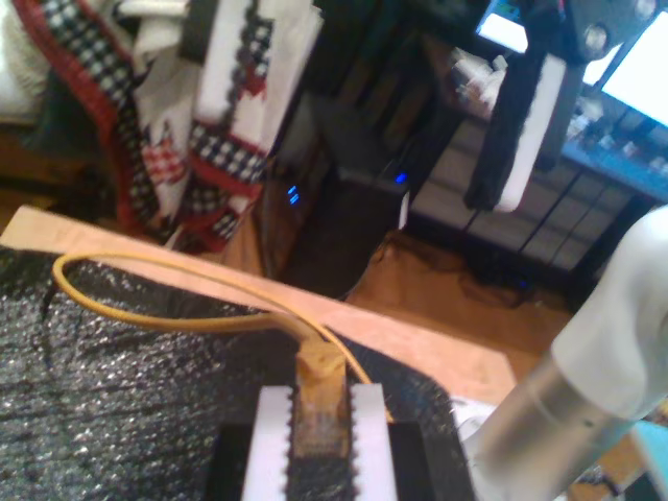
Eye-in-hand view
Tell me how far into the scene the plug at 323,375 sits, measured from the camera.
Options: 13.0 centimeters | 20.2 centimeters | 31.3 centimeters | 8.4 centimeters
13.0 centimeters
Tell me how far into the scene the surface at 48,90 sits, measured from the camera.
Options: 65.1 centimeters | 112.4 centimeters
112.4 centimeters
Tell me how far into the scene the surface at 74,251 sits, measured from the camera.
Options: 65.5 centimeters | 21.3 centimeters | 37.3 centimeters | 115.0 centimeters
65.5 centimeters
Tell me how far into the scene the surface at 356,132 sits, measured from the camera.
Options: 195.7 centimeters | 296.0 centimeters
195.7 centimeters
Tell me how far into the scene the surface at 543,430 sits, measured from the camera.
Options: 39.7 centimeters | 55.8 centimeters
55.8 centimeters
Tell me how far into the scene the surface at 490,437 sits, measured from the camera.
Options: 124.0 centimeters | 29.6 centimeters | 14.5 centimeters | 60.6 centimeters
60.6 centimeters
